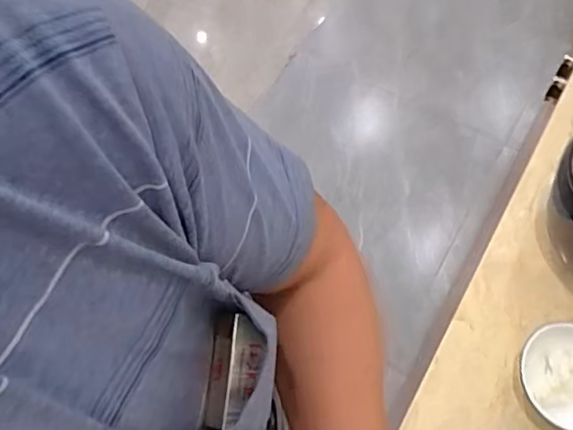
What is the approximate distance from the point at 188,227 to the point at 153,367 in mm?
65

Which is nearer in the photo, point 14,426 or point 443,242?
point 14,426

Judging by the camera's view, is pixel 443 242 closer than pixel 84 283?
No

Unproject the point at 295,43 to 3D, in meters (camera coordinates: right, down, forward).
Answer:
(0.039, -0.629, 1.911)

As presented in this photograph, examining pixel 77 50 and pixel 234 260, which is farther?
pixel 234 260

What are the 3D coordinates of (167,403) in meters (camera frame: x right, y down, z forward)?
(-0.054, 0.087, 0.271)

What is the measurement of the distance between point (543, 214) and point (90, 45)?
2.163 feet

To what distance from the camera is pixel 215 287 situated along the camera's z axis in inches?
10.49

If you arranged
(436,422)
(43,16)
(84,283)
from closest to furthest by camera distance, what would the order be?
(43,16) < (84,283) < (436,422)

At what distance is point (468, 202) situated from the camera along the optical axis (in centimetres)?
156.6

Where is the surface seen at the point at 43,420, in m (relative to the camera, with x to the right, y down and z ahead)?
(-0.088, 0.075, 0.218)

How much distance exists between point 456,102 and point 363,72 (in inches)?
12.84

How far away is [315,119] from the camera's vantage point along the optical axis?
1.736 meters

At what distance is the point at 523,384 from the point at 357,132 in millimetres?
1198

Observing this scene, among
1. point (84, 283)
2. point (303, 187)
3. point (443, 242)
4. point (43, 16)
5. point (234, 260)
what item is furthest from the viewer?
point (443, 242)

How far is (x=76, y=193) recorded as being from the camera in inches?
8.29

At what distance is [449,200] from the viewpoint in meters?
1.586

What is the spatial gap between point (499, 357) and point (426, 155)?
3.558 feet

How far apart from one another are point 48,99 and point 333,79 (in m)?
1.664

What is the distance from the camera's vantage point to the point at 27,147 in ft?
0.630

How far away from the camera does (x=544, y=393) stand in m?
0.597

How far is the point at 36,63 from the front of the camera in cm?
19.0

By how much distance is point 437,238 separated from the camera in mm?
1546
